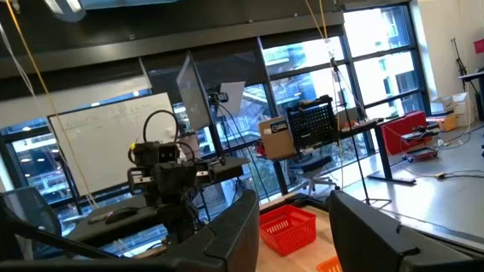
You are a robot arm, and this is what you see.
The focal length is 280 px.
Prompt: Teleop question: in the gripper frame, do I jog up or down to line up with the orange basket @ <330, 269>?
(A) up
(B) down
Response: B

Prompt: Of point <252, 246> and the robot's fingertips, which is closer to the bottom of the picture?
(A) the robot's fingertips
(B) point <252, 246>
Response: B

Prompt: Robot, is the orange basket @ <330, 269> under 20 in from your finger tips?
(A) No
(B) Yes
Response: B

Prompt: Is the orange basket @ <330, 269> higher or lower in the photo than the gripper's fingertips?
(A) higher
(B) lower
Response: B

